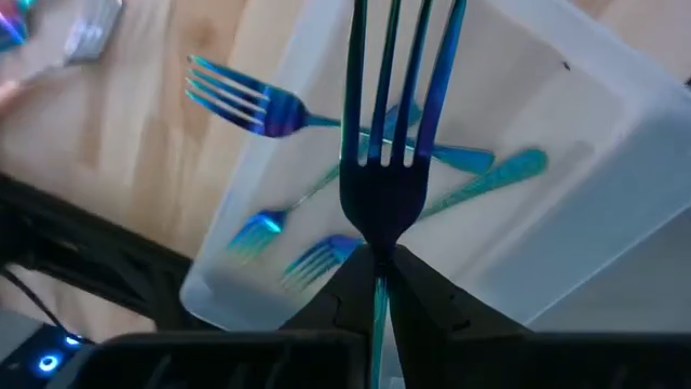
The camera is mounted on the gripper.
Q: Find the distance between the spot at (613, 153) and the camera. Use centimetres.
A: 21.4 centimetres.
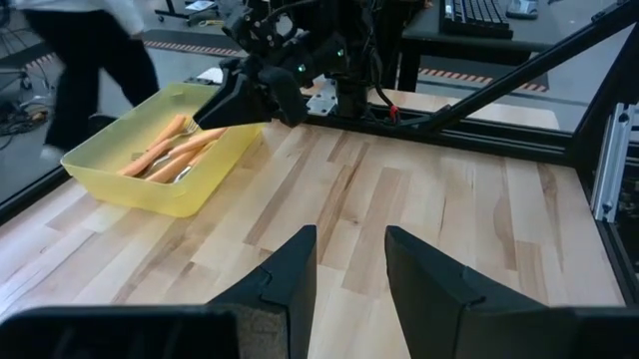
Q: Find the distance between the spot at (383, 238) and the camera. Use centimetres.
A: 39.0 centimetres.
